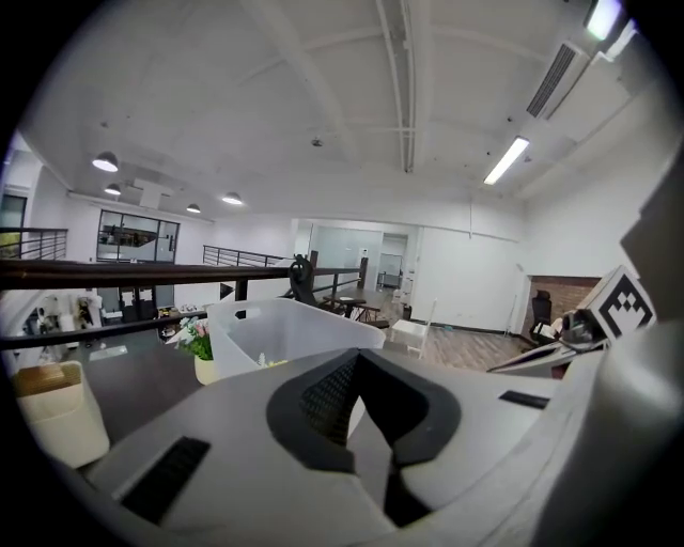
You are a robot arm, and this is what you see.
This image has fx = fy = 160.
[request] So how far away from us is pixel <397, 231> in this picture? (in meters) No need to be exact. Answer in JSON.
[reply] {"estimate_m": 4.4}
[request] Need the farther of pixel <464, 352> and pixel <436, 237> from the camera. Answer in JSON.
[reply] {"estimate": "pixel <436, 237>"}
[request] What's the distance from my viewpoint to pixel <346, 198>? (in meters) No need to be exact. Answer in JSON.
[reply] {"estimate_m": 3.6}
[request] Camera distance of pixel <448, 161>? (in meters) No need to be exact. Answer in JSON.
[reply] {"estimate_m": 2.7}
[request] Tell me the distance from the camera to pixel <487, 281>. (in meters) No need to be exact. Answer in JSON.
[reply] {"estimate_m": 3.1}
[request] What's the spatial distance between pixel <346, 198> and pixel <436, 237>? (in meters) No need to be exact. Answer in JSON.
[reply] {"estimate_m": 2.3}
